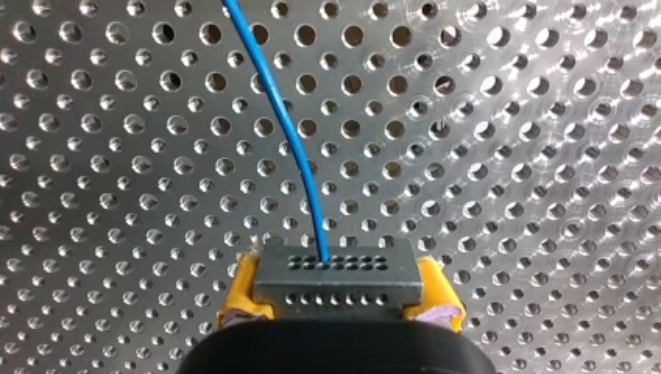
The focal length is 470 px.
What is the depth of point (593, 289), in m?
0.248
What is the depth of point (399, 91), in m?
0.208
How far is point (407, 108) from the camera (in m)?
0.210
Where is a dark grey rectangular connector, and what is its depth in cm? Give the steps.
Position in the image: (360, 285)
Edge pixels: (254, 279), (420, 279)
Size in the image = 420 - 254 = 166 px
True size ≈ 4.0 cm
Depth = focal length × true size / size in the image = 470 × 4.0 / 166 = 11.3 cm
